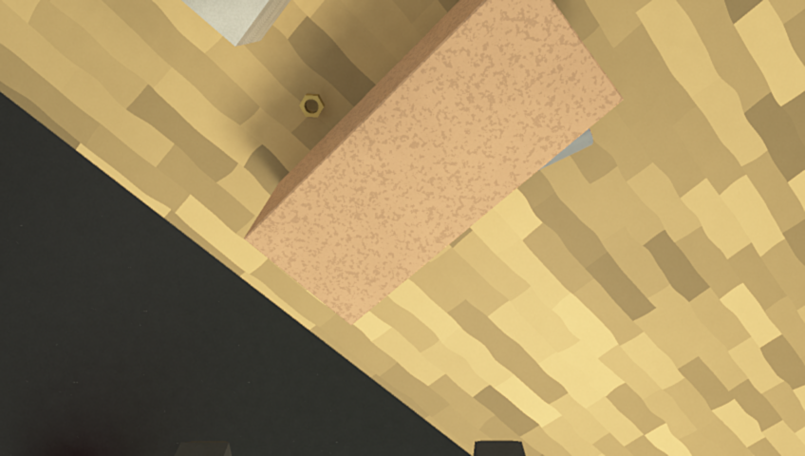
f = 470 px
Prompt: Next target the box at x=432, y=150: what gripper-frame move gets the fingertips there? [centimeters] Format: JSON Count right and up and forward as positive.
Response: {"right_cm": 2.8, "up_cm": 4.0, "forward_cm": 12.9}

Prompt: Next target the nut at x=307, y=110: what gripper-frame move gets the fingertips there? [centimeters] Format: JSON Use signs: + is right and up and forward.
Response: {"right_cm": -4.4, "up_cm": 4.3, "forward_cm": 20.9}

Prompt: Next target the point at x=338, y=98: what gripper-frame move gets the fingertips there? [centimeters] Format: JSON Positive means right and up and forward.
Response: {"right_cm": -2.5, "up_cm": 4.9, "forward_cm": 21.4}

